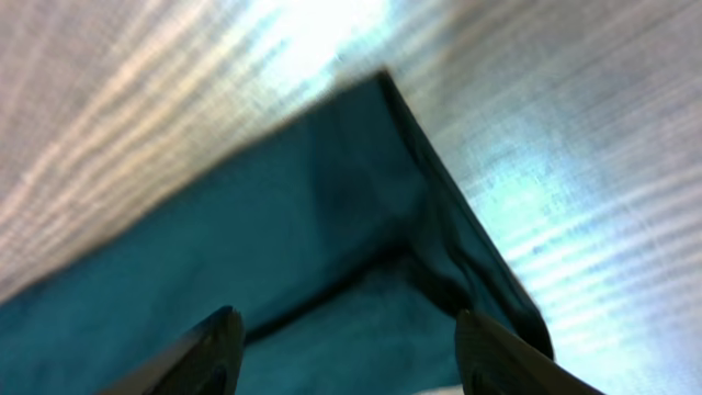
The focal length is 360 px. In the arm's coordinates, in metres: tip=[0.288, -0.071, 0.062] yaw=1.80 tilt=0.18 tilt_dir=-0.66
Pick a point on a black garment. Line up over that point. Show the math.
Black garment: at (323, 235)
Spot straight below the gripper: (371, 195)
Offset right in the image ≈ -0.022 m
Offset up in the image ≈ -0.025 m
Image right, in the arm's axes = (cos(yaw), sin(yaw)) = (cos(1.80), sin(1.80)) = (-0.227, 0.974)
Image up, in the arm's axes = (-sin(yaw), cos(yaw)) = (-0.974, -0.227)
Move = offset right × image right + offset up × image up = -0.022 × (-0.227, 0.974) + (-0.025) × (-0.974, -0.227) = (0.029, -0.016) m
Target = tip + move = (0.288, -0.071) + (0.029, -0.016) = (0.317, -0.087) m
Length of the move = √(0.029² + (-0.016)²) = 0.033 m
Lined up already (within 0.02 m)? 0.033 ≥ 0.02, so no
